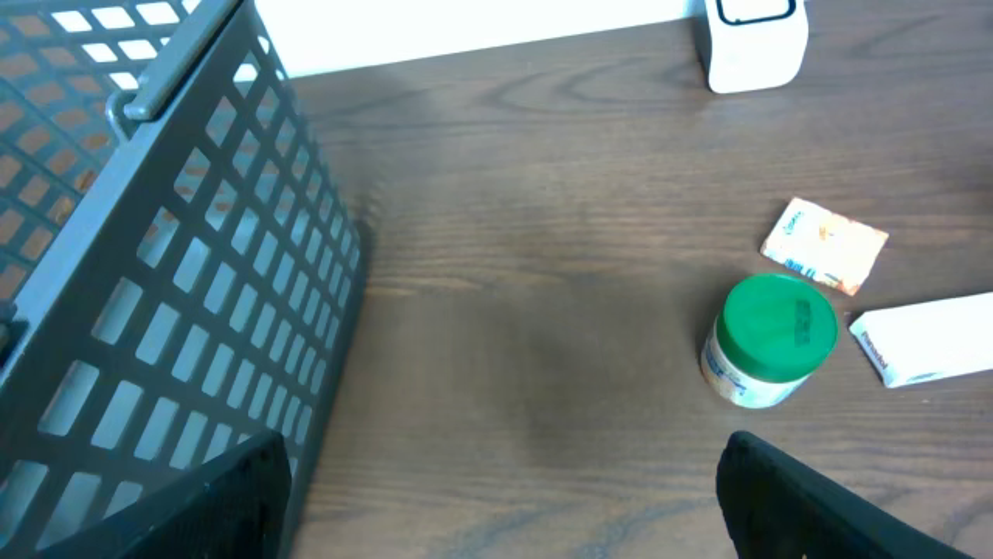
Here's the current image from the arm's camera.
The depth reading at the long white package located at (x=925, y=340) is 34.6 centimeters.
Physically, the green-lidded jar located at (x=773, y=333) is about 9.4 centimeters in length.
